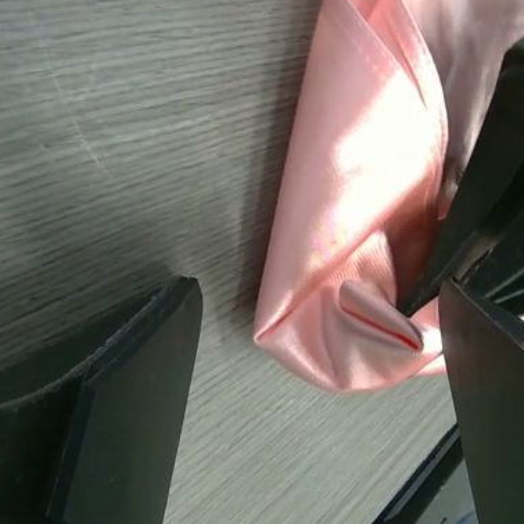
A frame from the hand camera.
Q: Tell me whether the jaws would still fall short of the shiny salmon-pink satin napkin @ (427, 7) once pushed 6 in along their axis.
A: Nope.
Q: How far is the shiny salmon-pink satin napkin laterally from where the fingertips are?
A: 1.6 in to the right.
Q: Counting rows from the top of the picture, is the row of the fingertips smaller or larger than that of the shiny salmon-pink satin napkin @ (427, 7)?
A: Larger.
